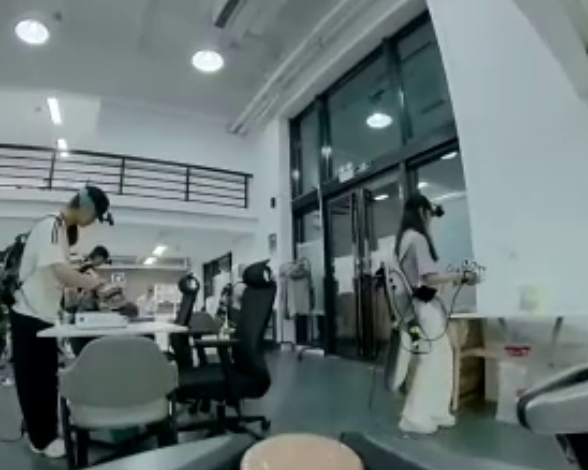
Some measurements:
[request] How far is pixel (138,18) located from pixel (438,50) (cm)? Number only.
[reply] 452
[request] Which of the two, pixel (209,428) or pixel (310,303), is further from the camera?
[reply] pixel (310,303)
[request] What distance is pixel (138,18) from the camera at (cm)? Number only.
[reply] 456
